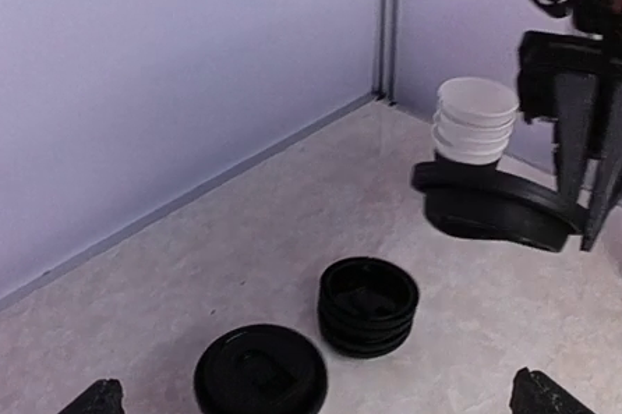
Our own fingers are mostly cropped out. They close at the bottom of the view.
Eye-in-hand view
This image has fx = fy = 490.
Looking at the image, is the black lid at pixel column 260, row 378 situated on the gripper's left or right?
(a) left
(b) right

(a)

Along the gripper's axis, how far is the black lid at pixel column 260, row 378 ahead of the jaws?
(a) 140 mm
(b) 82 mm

(a)

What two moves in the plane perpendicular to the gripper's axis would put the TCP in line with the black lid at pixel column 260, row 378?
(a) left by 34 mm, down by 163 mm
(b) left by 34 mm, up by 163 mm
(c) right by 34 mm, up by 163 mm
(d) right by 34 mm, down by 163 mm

(a)

